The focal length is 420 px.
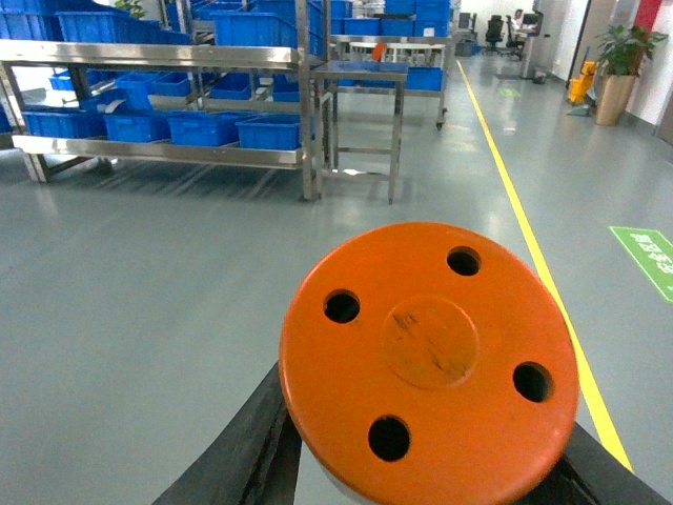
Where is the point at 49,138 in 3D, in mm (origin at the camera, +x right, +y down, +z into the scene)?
(-1837, -776, 2610)

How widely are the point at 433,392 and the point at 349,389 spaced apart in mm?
13

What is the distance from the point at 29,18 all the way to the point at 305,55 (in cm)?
151.3

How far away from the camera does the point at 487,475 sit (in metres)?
0.061

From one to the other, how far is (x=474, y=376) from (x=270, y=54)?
236.6cm

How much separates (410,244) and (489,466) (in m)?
0.035

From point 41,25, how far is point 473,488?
3085mm

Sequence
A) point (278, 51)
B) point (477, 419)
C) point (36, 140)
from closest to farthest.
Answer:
point (477, 419)
point (278, 51)
point (36, 140)

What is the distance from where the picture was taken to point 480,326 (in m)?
0.065

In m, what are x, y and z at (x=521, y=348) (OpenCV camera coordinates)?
(0.027, 0.013, 0.065)

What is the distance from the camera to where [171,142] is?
2.549 meters

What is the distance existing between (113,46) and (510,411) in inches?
109.45

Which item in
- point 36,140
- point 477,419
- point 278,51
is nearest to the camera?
point 477,419

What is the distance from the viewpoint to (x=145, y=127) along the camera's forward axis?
2.563 m

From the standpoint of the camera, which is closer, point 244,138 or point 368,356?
point 368,356

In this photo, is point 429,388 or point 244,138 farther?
point 244,138

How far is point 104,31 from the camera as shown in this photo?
223.5cm

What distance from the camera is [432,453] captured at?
6.2 cm

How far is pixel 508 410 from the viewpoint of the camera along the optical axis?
63mm

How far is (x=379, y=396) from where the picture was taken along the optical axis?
64 mm

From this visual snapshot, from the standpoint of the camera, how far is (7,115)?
263.4cm

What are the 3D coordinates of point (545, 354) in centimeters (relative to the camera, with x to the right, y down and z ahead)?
(3.1, 1.4, 6.4)

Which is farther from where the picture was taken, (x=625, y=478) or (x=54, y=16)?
(x=54, y=16)
